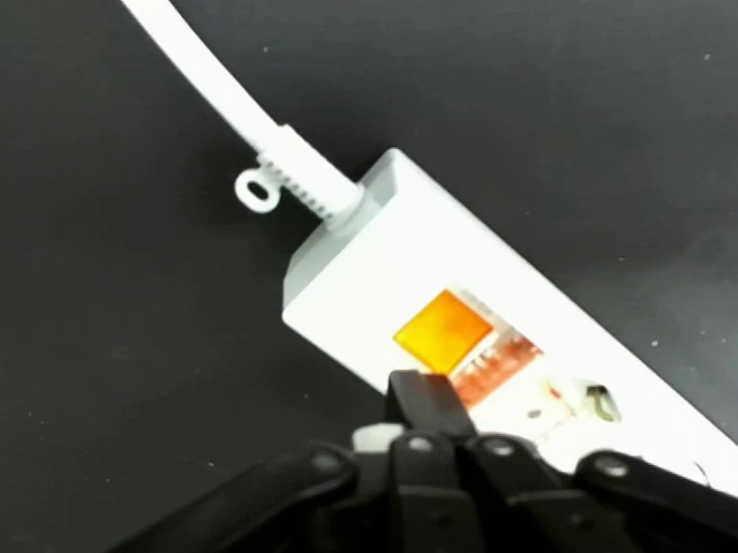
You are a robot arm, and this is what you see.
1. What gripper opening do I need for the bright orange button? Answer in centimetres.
Around 2.0cm, I'd say.
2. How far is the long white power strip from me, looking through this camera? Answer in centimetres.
Its depth is about 18.5cm.
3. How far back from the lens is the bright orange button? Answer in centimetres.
Maybe 19.1cm.
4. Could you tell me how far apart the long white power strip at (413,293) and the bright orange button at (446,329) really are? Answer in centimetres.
Straight line: 1.5cm.
